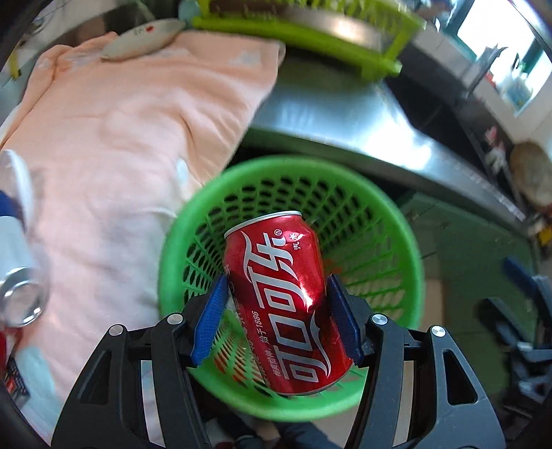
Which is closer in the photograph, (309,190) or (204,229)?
(204,229)

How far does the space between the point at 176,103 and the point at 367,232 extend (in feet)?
0.93

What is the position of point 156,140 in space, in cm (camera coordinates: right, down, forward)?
(-11.1, -7.6, 16.3)

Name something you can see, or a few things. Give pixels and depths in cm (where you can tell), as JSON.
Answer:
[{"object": "small dish", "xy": [143, 37]}, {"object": "peach towel", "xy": [137, 114], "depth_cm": 16.8}, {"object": "red soda can", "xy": [288, 300], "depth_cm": 9.9}, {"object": "silver can", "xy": [20, 276]}, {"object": "green mesh wastebasket", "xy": [396, 221]}, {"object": "lime dish rack", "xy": [293, 31]}]

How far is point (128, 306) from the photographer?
0.368ft

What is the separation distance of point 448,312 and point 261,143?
1527mm

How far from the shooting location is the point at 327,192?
0.871 feet

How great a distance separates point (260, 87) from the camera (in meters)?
0.22

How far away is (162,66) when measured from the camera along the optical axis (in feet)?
0.68

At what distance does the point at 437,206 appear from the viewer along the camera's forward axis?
1.006 feet

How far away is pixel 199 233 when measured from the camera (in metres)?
0.20

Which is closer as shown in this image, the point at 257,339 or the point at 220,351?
the point at 257,339

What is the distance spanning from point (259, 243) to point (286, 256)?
0.60 inches

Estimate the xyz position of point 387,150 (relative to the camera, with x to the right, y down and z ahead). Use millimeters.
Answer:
(143, -95, 241)

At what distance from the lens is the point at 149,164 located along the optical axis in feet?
0.50

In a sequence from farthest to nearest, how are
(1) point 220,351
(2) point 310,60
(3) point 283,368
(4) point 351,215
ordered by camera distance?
(2) point 310,60 → (4) point 351,215 → (1) point 220,351 → (3) point 283,368

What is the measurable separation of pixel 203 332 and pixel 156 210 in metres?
0.11

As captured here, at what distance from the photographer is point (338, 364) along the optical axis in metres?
0.09
